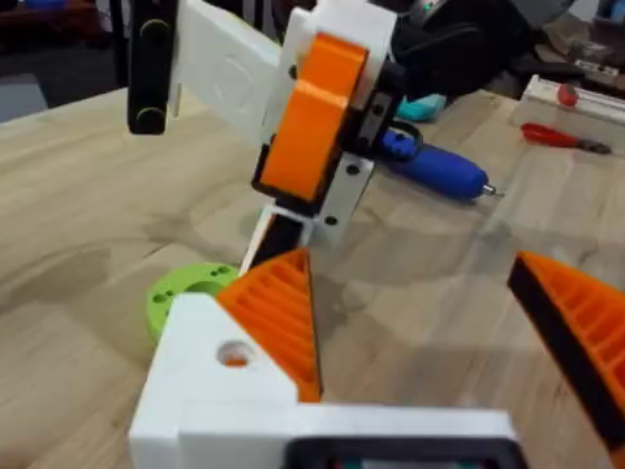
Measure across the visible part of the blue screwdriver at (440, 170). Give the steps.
Real size ≈ 4.5 cm
Edge pixels: (432, 189), (449, 153)
Size in pixels = √((449 − 432)² + (189 − 153)²) = 40 px
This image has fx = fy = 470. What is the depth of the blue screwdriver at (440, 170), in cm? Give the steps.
Distance = focal length × real size / size in pixels = 470 × 4.5 / 40 = 52.9 cm
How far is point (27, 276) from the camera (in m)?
0.375
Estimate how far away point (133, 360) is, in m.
0.327
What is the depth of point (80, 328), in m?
0.342
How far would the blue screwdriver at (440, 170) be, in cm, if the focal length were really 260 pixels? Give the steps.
Distance = focal length × real size / size in pixels = 260 × 4.5 / 40 = 29.2 cm
